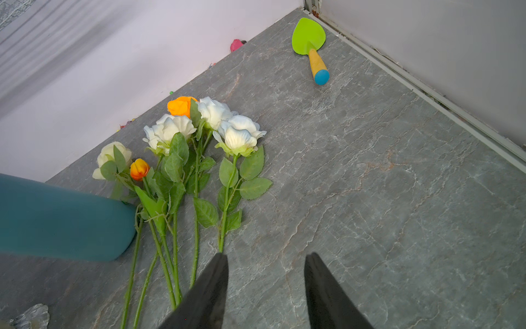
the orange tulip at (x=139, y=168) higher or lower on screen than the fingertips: higher
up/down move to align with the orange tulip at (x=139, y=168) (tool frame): 0.08 meters down
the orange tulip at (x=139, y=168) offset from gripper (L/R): 0.24 meters to the left
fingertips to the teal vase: 0.31 meters
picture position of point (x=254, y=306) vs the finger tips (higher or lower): lower
